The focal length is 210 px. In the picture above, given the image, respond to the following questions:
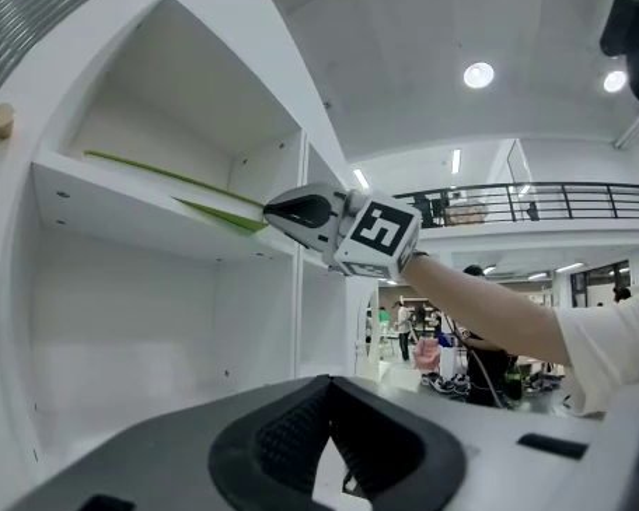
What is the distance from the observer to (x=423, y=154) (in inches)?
174.66

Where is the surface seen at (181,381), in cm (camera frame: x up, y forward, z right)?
(-27.6, 37.9, -31.3)

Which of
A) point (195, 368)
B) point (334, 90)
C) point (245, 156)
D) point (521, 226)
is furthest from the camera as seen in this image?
point (334, 90)

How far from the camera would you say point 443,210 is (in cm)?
372.8

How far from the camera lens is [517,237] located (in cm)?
282.0

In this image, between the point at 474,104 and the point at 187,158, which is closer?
the point at 187,158

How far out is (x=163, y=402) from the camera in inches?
12.43

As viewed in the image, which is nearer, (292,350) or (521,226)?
(292,350)

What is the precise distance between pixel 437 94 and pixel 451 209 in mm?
2227

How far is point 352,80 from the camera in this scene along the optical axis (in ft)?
10.751

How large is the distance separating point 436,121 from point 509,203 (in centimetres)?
217.3

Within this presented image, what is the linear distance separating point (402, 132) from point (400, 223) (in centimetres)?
480.3

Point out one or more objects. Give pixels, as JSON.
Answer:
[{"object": "dark railing", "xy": [538, 202]}]

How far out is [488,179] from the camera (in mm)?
4308

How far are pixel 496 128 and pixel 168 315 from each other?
5.617m

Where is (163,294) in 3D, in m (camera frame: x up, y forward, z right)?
(-0.077, 0.384, -0.328)

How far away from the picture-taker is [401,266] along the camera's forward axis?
222 mm

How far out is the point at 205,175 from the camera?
494 mm
